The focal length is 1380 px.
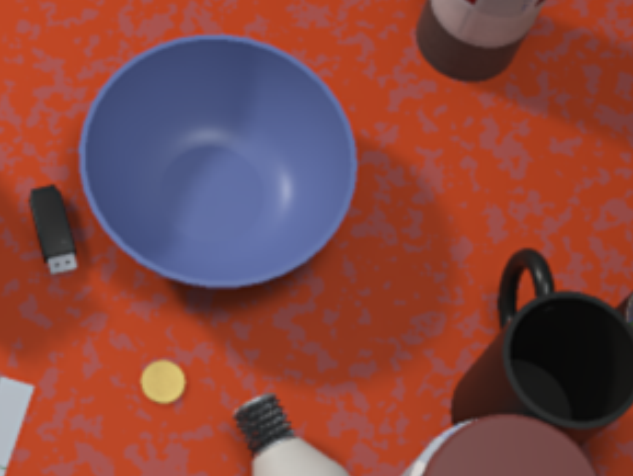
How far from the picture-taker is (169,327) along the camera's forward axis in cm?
72.6

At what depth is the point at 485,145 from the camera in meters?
0.794

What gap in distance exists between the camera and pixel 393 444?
0.720 m

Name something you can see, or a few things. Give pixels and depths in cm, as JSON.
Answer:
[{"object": "plug", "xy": [53, 229], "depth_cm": 72.7}]

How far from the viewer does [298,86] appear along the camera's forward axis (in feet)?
2.450

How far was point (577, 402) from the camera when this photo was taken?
2.384 ft
